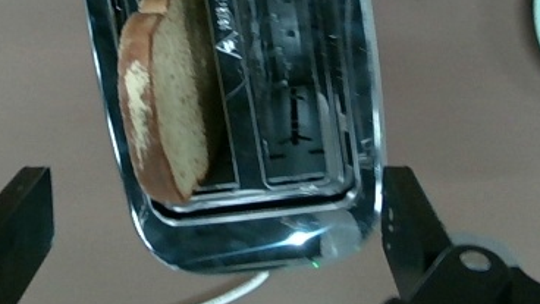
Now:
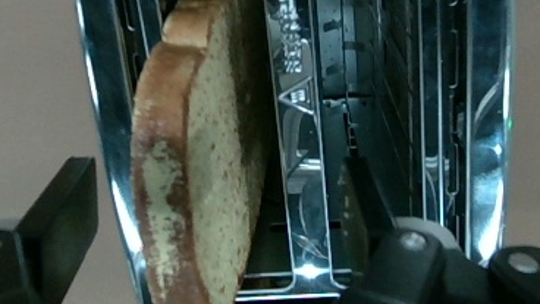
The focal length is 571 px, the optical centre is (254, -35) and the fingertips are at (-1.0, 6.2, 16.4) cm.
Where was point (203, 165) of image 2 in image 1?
[164, 83]
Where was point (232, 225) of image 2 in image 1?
[190, 137]
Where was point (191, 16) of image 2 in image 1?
out of view
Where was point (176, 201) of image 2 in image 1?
[146, 98]
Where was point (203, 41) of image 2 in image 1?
[163, 8]
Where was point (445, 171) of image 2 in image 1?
[334, 97]
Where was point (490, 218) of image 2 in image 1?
[372, 128]
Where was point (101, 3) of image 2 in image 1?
out of view
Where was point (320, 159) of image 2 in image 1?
[248, 92]
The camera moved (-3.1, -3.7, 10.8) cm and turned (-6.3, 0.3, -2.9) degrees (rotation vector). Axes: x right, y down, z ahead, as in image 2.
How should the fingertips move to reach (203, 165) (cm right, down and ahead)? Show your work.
Match in image 1: (164, 83)
Lens distortion: small
Without the rotation = (164, 83) rotated by (6.3, -0.3, 2.9) degrees = (158, 14)
Parallax in y = 14 - 165 = -151 px
Pixels from centre = 14 - (-35) = 49 px
Depth = (focal length * move down - pixels from centre * move ahead) / parallax = (571 * (-3.7) - 49 * 10.8) / (-151) = (-2112.7 - 529.2) / (-151) = -2641.9 / (-151) = 17.5 cm
Right of the camera = (x - centre x) * depth / focal length = (203 - 254) * 17.5 / 571 = -1.6 cm
Down from the camera = (y - centre y) * depth / focal length = (165 - (-35)) * 17.5 / 571 = 6.1 cm
Offset = (right, down, depth) - fingertips = (-1.6, 6.1, 17.5) - (-1.0, 6.2, 16.4) = (-0.6, -0.1, 1.1) cm
Would the fingertips close on that exact spot? maybe
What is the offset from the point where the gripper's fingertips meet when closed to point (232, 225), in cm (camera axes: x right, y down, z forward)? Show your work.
Match in image 1: (190, 137)
Lens distortion: small
Without the rotation = (190, 137) rotated by (6.3, -0.3, 2.9) degrees = (182, 67)
Parallax in y = 67 - 225 = -158 px
Pixels from centre = 67 - (-35) = 102 px
Depth = (focal length * move down - pixels from centre * move ahead) / parallax = (571 * (-3.7) - 102 * 10.8) / (-158) = (-2112.7 - 1101.6) / (-158) = -3214.3 / (-158) = 20.3 cm
Right of the camera = (x - centre x) * depth / focal length = (232 - 254) * 20.3 / 571 = -0.8 cm
Down from the camera = (y - centre y) * depth / focal length = (225 - (-35)) * 20.3 / 571 = 9.2 cm
Offset = (right, down, depth) - fingertips = (-0.8, 9.2, 20.3) - (-1.0, 6.2, 16.4) = (0.2, 3.0, 3.9) cm
Would the fingertips close on that exact spot? no
